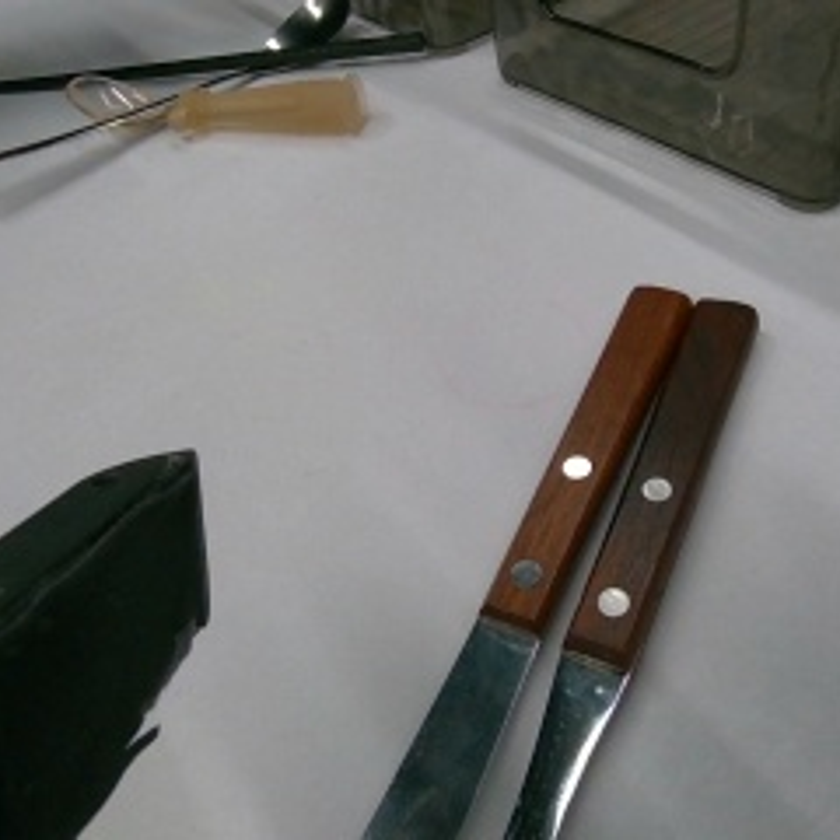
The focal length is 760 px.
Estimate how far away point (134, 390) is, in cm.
21.0
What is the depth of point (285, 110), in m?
0.288
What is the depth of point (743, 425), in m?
0.174
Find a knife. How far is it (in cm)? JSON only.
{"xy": [435, 782], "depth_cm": 12.6}
